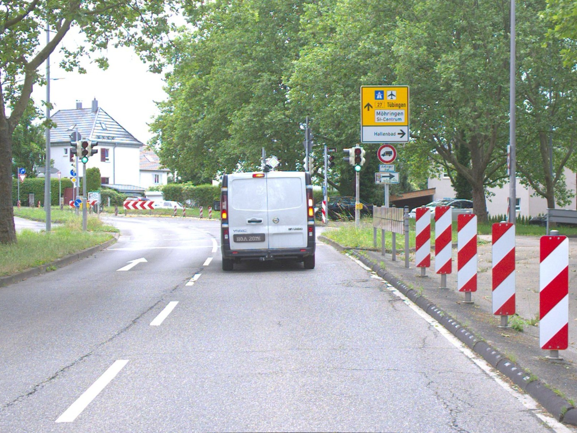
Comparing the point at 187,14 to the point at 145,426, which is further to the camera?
the point at 187,14

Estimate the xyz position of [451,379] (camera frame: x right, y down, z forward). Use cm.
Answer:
(137, 136, 1042)

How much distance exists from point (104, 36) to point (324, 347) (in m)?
23.6

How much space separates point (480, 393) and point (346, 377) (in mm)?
1256

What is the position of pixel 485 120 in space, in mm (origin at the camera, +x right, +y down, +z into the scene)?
(9743, -4696, 60997)

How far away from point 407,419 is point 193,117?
236ft

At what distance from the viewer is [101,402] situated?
9.30 m

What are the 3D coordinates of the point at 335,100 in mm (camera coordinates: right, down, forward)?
(2286, -5567, 59541)

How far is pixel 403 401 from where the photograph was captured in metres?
9.22

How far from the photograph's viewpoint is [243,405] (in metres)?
9.02

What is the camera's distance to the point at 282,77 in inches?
2852

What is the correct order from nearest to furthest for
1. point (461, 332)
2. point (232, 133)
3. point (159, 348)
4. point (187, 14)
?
1. point (159, 348)
2. point (461, 332)
3. point (187, 14)
4. point (232, 133)

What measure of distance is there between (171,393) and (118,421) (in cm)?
133

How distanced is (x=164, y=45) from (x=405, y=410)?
29381 millimetres

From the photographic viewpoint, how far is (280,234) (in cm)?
2336

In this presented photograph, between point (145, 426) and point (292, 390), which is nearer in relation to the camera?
point (145, 426)

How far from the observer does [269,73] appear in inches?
3038

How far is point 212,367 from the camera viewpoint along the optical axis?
36.7 feet

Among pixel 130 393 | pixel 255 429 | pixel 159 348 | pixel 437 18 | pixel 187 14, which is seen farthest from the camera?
pixel 437 18

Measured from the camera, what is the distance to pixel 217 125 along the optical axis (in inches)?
3099

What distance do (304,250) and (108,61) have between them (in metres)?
16.2

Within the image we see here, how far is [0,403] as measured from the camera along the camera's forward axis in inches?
363

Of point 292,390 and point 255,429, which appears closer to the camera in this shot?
point 255,429
